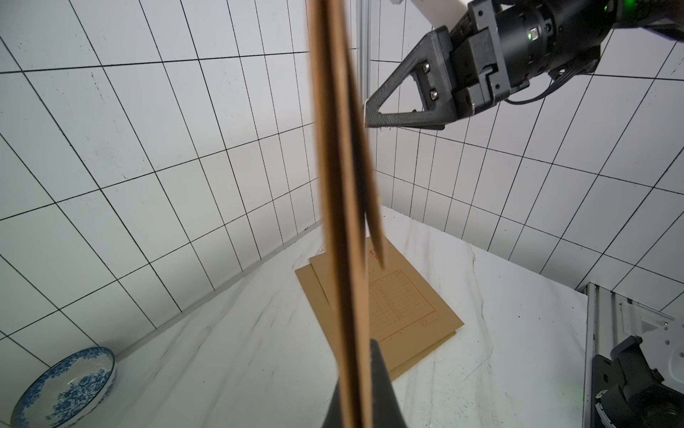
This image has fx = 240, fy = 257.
1. How far is pixel <600, 174> from where the picture was taken, in centimetres?
~49.9 centimetres
2. From the camera, how far is pixel <221, 16>, in centimetres?
~43.0 centimetres
3. How much greater is the camera distance to pixel <627, 293> than to pixel <154, 203>, in centimetres?
~10.1 centimetres
4. How far apart, point to point, are pixel <154, 203> and pixel <69, 346>, in centimetres?
~27.5 centimetres
5. Taking 21 centimetres as the threshold, is pixel <69, 346> beyond it from the camera? True or false?
True
